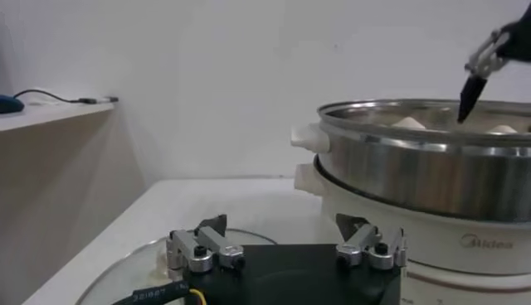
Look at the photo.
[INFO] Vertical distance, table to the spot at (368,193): 15 centimetres.
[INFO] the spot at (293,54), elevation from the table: 31 centimetres.
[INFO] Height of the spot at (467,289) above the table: 8 centimetres.
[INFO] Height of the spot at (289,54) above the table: 31 centimetres.
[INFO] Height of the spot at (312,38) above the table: 34 centimetres.
